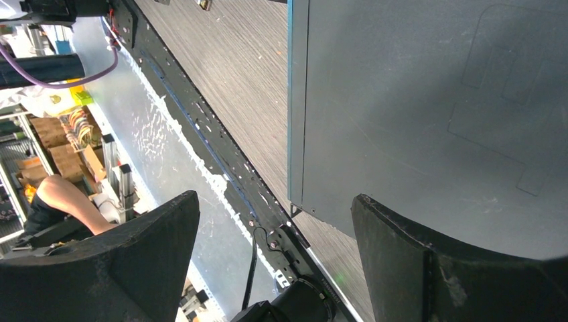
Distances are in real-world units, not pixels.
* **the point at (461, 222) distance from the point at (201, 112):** 365 millimeters
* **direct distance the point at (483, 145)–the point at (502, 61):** 41 millimeters
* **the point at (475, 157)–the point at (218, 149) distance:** 350 millimeters
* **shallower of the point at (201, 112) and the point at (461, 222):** the point at (461, 222)
